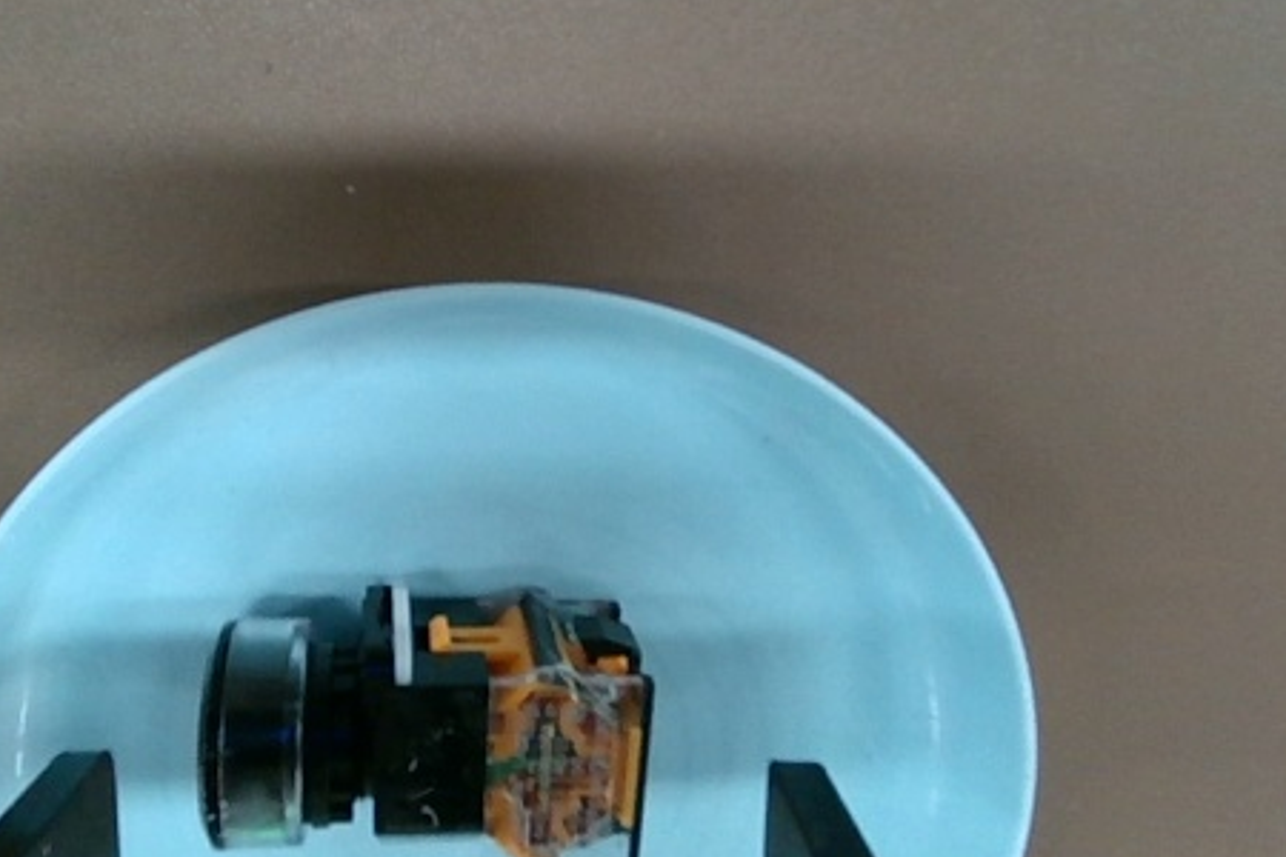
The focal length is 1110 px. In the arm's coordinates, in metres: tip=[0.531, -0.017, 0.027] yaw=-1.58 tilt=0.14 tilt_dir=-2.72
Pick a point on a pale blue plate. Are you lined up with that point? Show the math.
Pale blue plate: at (804, 467)
Going straight down, the gripper lands at: (451, 772)
Offset right in the image: about 0.059 m
Offset up in the image: about 0.041 m
Image right, in the arm's axes = (cos(yaw), sin(yaw)) = (cos(-1.58), sin(-1.58)) = (-0.009, -1.000)
Image up, in the arm's axes = (-sin(yaw), cos(yaw)) = (1.000, -0.009)
Move = offset right * image right + offset up * image up = 0.059 * (-0.009, -1.000) + 0.041 * (1.000, -0.009) = (0.040, -0.059) m
Target = tip + move = (0.531, -0.017) + (0.040, -0.059) = (0.571, -0.076) m
Distance to move = sqrt(0.040^2 + (-0.059)^2) = 0.071 m
Lined up (within 0.02 m)? 0.071 >= 0.02, so no
